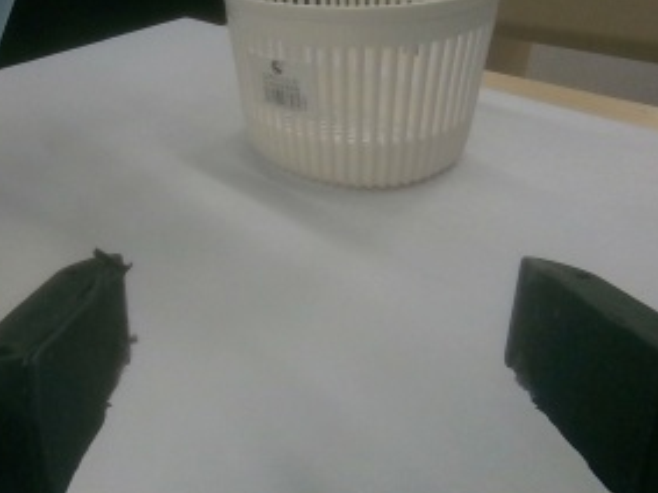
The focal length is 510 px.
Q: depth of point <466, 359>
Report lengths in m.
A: 0.205m
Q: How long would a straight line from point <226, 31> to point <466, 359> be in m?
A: 0.483m
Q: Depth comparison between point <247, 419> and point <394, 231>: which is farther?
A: point <394, 231>
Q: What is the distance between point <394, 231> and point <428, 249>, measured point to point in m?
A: 0.022m
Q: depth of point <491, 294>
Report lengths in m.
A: 0.234m
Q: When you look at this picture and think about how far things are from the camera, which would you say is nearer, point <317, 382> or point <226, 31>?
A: point <317, 382>
